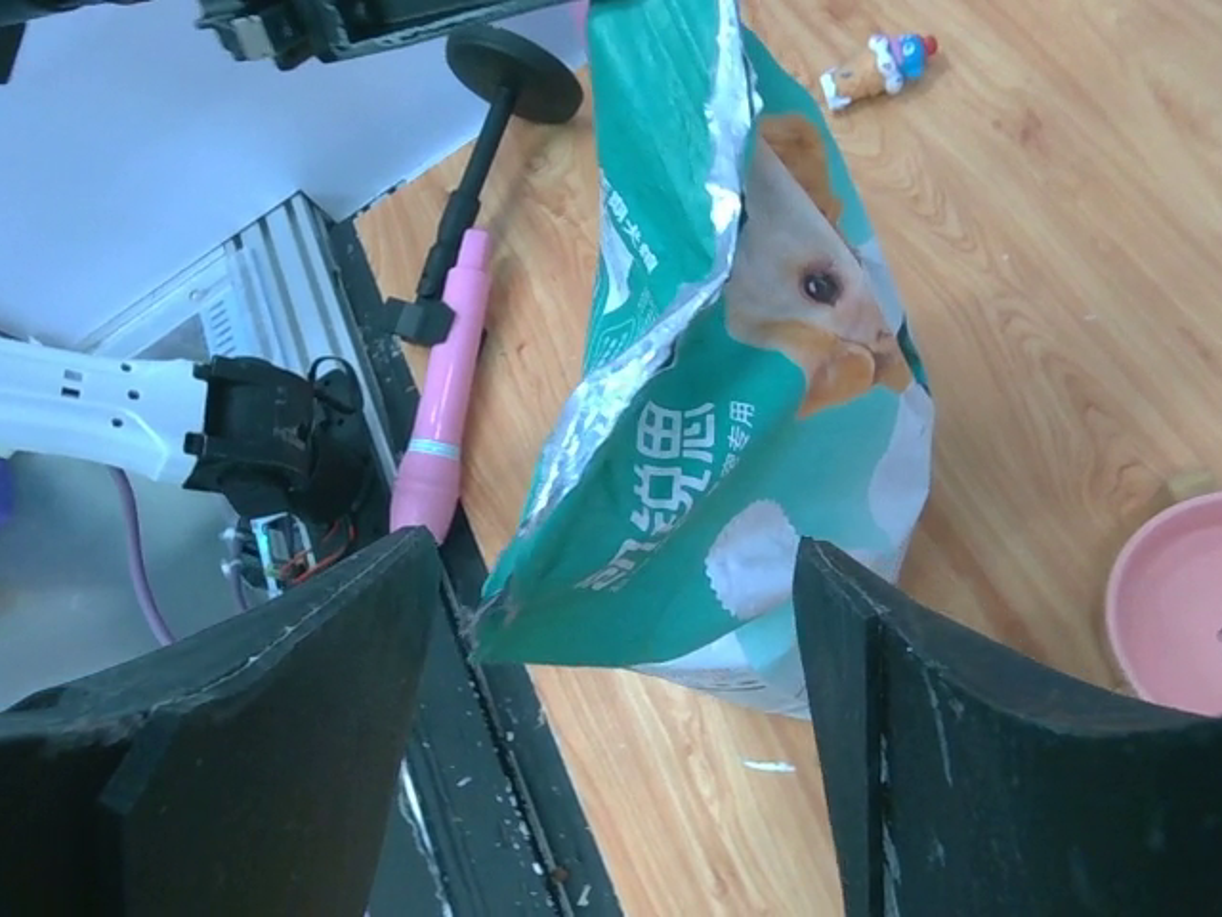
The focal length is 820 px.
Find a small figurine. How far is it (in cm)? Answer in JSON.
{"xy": [875, 75], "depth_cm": 56.1}
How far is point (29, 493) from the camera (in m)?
0.745
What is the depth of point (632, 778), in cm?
48.3
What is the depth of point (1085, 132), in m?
0.526
